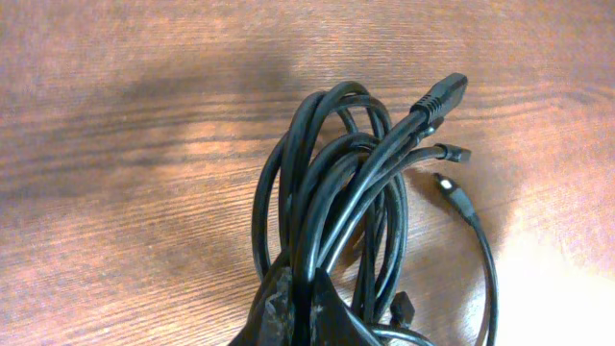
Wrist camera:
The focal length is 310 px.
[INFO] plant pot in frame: N
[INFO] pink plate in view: N
